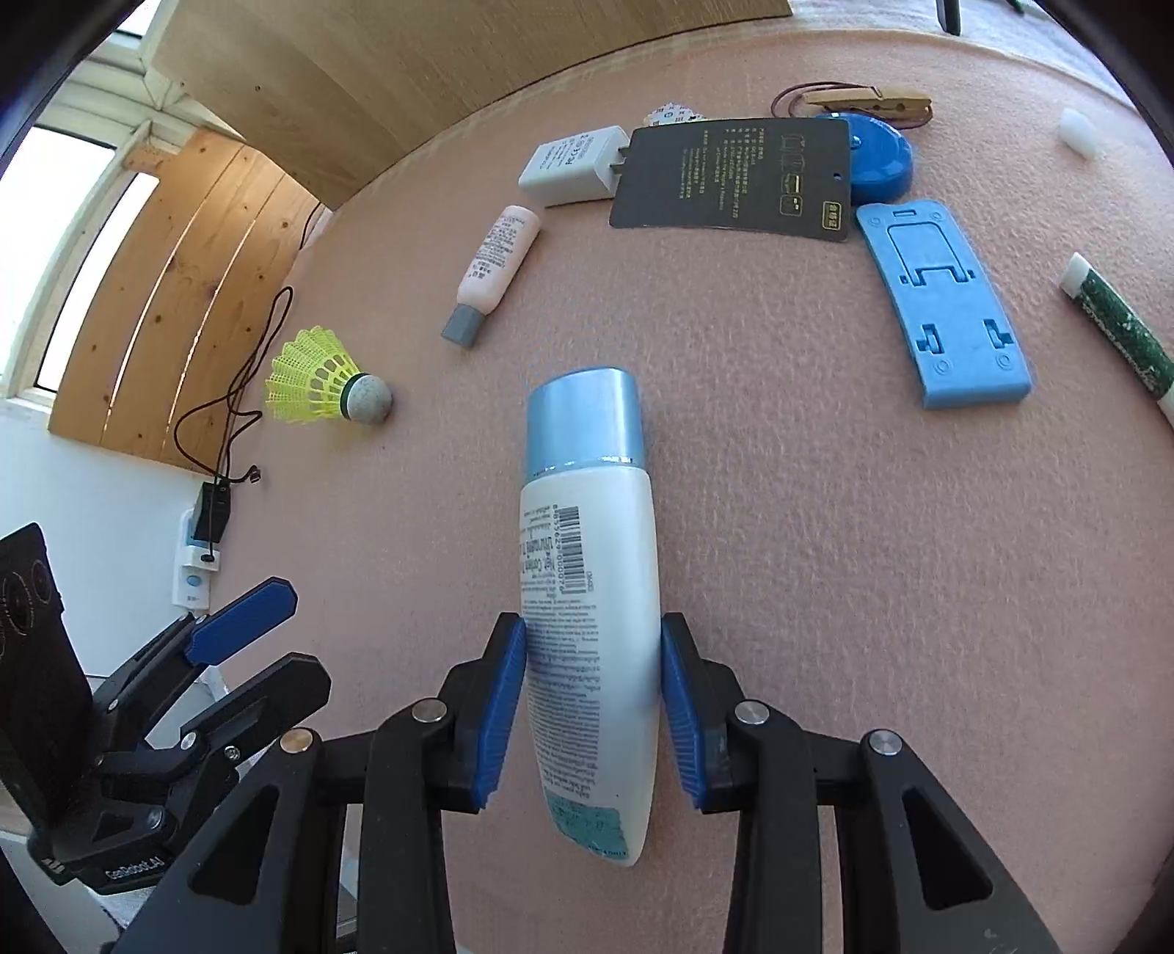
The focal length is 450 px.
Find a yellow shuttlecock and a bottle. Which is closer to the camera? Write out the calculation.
Yellow shuttlecock: pixel (315, 379), depth ≈ 20.8 cm
Bottle: pixel (588, 528), depth ≈ 11.1 cm
Comparison: 11.1 < 20.8
Closer: bottle
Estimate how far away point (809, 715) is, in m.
0.10
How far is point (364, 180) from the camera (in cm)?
37.1
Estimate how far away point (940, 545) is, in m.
0.09
